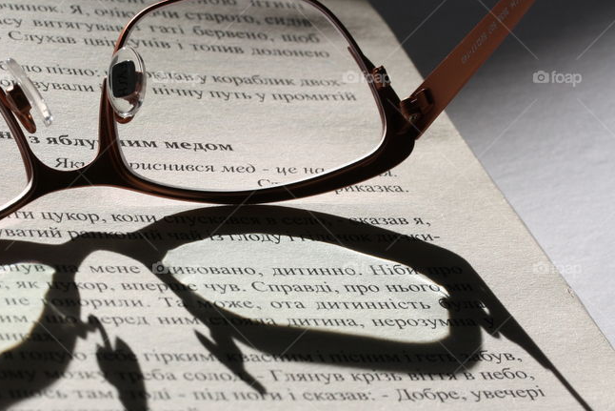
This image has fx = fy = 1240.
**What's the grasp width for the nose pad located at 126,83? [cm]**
My estimate is 0.7 cm.

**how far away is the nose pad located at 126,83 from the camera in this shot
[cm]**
That's 22.0 cm.

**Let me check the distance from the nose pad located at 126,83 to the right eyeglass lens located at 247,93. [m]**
0.037 m or so.

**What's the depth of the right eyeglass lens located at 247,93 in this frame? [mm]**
Close to 248 mm.

